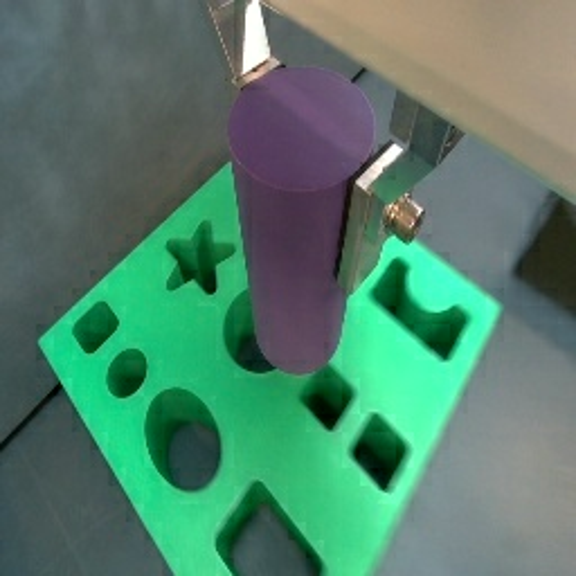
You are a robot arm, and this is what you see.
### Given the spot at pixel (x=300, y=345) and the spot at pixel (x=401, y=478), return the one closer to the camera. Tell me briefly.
Looks like the spot at pixel (x=300, y=345).

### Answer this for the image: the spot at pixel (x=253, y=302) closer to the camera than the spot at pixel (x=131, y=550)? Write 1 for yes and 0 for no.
1

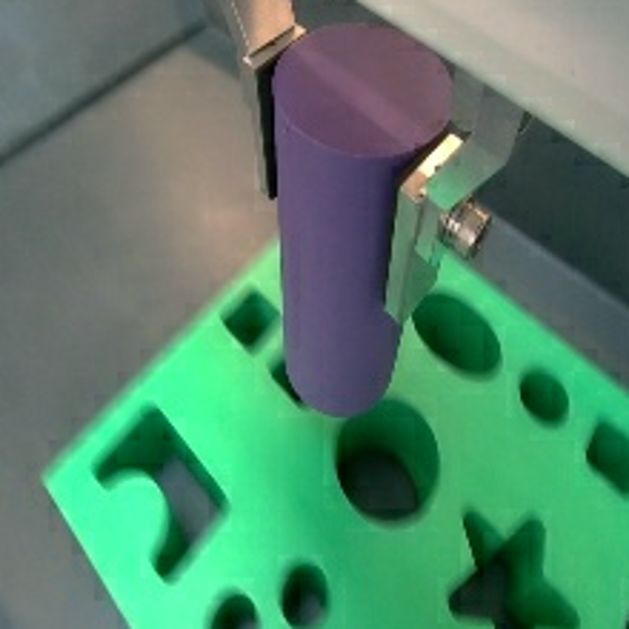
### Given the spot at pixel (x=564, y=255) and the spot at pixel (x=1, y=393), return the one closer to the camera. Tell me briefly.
Looks like the spot at pixel (x=1, y=393).

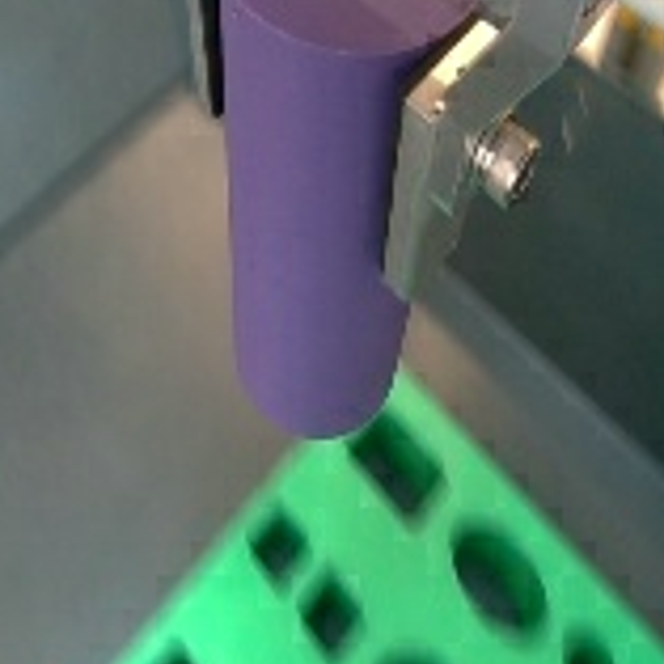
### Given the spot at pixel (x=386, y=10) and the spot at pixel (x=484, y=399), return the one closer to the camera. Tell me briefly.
Looks like the spot at pixel (x=386, y=10).

